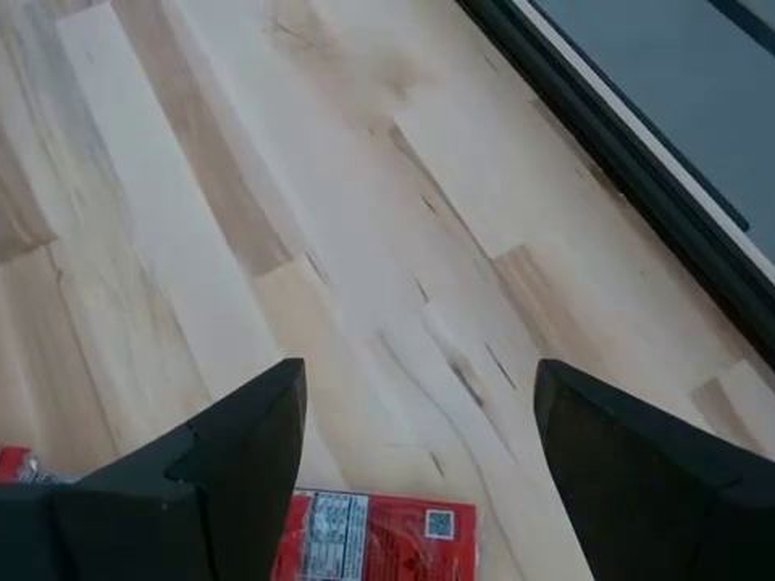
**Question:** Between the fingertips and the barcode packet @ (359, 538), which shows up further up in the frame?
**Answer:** The fingertips.

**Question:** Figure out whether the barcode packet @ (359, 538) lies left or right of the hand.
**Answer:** Left.

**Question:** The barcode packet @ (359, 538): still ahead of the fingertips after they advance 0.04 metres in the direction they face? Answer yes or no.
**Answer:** Yes.

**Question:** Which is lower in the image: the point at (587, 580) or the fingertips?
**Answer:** The point at (587, 580).

